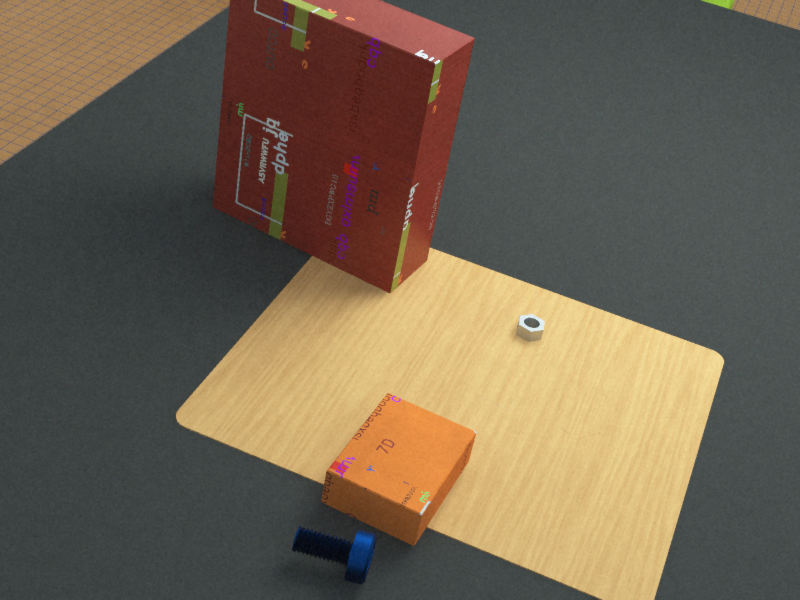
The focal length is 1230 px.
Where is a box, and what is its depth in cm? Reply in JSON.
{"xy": [339, 129], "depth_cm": 90.6}
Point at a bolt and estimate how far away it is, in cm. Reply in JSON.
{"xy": [339, 551], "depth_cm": 71.9}
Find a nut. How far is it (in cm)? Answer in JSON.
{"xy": [530, 327], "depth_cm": 93.4}
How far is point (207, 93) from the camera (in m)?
1.163
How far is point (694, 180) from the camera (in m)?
1.181
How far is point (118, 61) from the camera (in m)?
2.868
